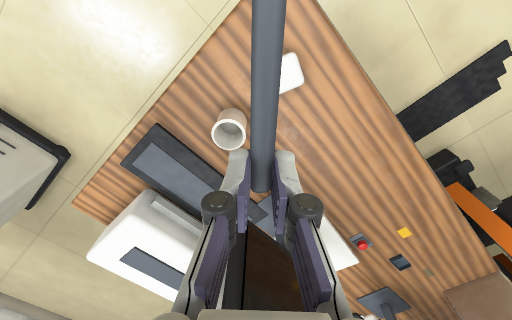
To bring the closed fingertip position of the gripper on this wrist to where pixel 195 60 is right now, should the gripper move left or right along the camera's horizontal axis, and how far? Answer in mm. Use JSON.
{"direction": "left", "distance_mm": 166}

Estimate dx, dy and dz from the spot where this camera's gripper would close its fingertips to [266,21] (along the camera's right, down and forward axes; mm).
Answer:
(1, -67, -41)

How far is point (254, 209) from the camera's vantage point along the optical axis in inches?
35.15

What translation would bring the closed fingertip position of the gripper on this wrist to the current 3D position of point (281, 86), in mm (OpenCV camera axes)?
(66, -209, 498)

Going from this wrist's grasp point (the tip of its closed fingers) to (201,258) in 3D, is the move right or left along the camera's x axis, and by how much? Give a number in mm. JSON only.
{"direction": "left", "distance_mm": 21}

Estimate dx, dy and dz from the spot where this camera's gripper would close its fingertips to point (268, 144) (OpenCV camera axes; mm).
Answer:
(4, -20, -10)

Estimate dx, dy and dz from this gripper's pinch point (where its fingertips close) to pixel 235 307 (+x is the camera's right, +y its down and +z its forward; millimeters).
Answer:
(-44, 285, 338)

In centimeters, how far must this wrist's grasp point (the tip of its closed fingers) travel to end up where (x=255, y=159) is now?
1.3

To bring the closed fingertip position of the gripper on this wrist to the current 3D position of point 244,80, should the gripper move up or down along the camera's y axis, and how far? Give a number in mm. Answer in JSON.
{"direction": "up", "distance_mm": 235}

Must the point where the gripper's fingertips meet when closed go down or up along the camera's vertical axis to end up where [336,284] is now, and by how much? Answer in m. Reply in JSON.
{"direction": "down", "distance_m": 0.030}

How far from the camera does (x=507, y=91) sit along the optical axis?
1.41m

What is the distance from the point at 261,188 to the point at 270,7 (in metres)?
0.09

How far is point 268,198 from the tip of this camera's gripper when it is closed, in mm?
744

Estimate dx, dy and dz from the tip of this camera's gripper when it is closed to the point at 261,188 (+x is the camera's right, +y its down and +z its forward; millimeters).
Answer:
(0, 6, 6)

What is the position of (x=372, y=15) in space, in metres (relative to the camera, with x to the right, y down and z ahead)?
(0.602, -0.746, 1.218)

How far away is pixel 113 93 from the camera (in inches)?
57.36

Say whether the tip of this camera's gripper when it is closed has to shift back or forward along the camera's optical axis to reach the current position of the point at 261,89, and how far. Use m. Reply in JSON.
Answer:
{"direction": "back", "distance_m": 0.026}

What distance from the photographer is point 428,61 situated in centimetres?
132.8
